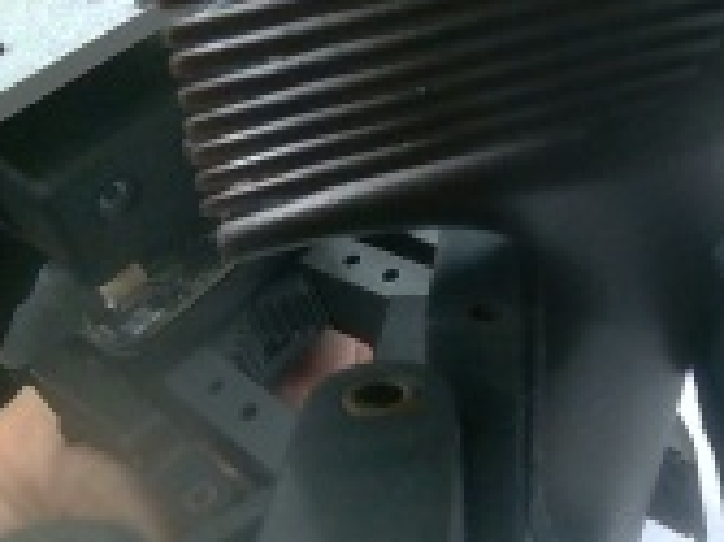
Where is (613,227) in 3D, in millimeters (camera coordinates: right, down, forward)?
(22, -4, 79)

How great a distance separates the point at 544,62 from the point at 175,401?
0.119 meters

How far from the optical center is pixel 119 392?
0.587 feet

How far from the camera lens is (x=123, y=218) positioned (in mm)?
181

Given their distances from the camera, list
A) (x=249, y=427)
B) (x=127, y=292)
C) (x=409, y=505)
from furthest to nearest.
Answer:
1. (x=127, y=292)
2. (x=249, y=427)
3. (x=409, y=505)

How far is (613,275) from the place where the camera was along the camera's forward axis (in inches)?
3.26

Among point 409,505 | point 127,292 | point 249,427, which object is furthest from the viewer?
point 127,292

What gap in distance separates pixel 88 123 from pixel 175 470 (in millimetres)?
61

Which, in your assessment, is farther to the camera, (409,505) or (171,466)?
(171,466)

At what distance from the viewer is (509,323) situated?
74mm

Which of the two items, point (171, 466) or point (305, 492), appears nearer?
point (305, 492)

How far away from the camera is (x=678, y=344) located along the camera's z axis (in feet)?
0.293

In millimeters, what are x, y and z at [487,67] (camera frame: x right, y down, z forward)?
(10, -15, 70)

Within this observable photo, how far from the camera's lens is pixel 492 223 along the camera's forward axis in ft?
0.259

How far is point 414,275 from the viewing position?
181mm

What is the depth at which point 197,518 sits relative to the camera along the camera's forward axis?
161mm

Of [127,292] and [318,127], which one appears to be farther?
[127,292]

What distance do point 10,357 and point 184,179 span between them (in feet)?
0.153

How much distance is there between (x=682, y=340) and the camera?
89 millimetres

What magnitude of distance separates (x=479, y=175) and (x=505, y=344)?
1.4 cm

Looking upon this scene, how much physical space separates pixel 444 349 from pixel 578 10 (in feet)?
0.092

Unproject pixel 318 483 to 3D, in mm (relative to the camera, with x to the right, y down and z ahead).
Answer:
(-2, 14, 63)

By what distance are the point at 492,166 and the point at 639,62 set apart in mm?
14
